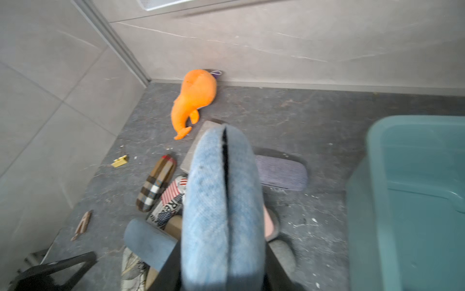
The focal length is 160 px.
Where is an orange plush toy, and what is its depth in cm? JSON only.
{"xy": [197, 93], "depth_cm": 51.4}
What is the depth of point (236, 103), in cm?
54.3
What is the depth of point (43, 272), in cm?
23.7
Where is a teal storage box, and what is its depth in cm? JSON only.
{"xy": [383, 203], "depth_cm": 18.3}
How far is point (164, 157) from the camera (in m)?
0.493
